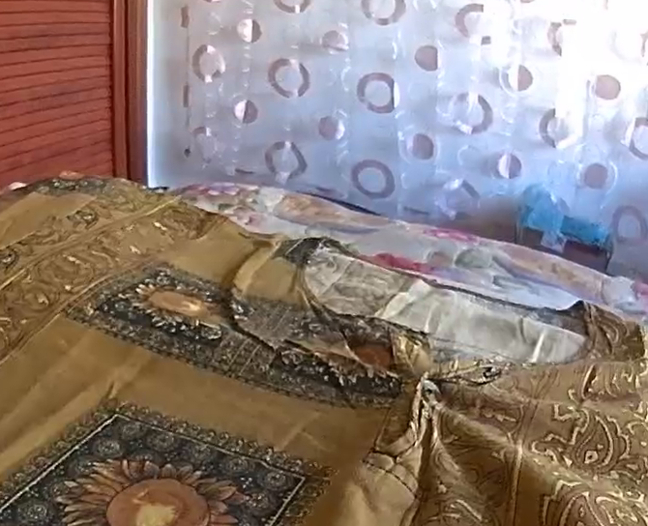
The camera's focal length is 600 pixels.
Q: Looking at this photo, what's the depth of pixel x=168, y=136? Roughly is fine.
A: ~232 cm
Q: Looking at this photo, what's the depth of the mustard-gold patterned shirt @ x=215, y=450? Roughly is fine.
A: ~21 cm
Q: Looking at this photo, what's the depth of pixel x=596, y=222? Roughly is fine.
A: ~195 cm
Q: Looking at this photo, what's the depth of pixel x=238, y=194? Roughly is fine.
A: ~145 cm
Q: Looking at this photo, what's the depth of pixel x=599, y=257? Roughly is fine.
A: ~175 cm
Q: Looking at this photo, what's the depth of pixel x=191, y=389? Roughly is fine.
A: ~25 cm
